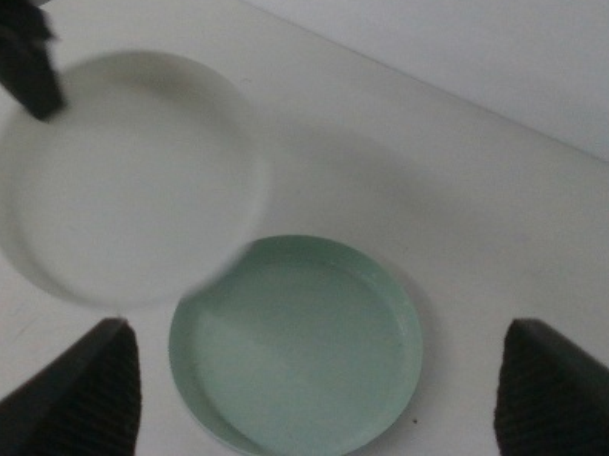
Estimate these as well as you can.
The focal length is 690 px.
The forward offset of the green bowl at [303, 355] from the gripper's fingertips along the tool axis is 329mm.
